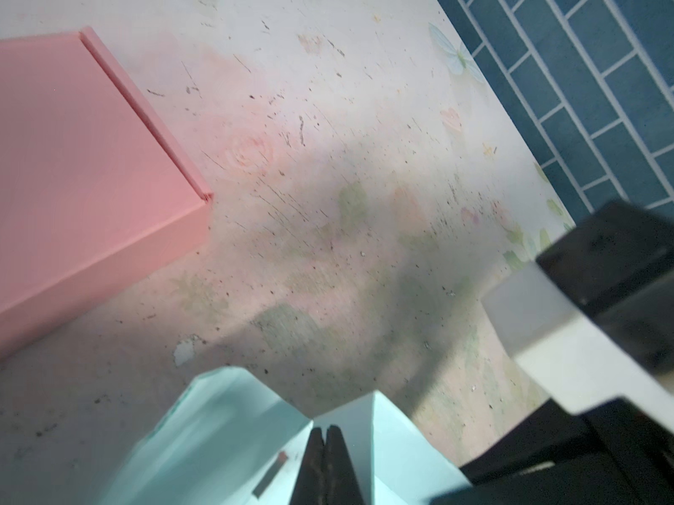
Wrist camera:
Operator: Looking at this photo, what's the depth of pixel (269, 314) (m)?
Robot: 0.183
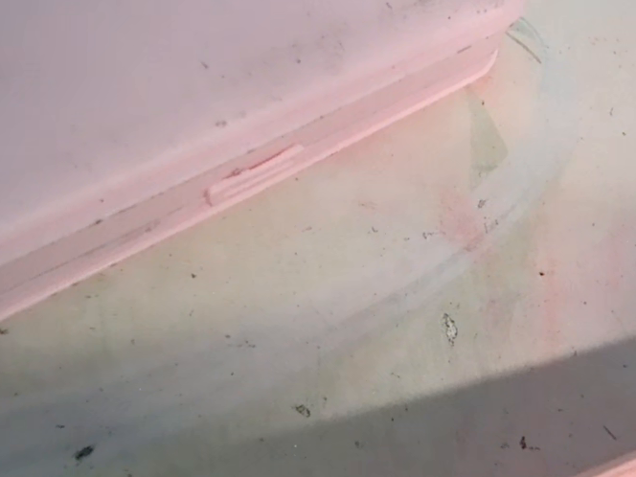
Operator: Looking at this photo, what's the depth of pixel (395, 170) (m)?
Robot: 0.199
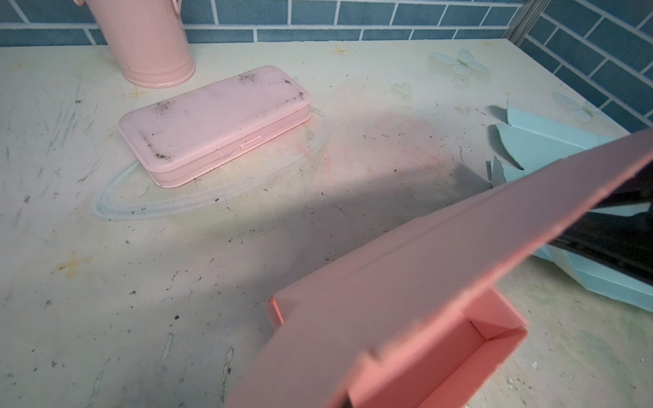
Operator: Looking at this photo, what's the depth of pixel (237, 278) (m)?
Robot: 0.196
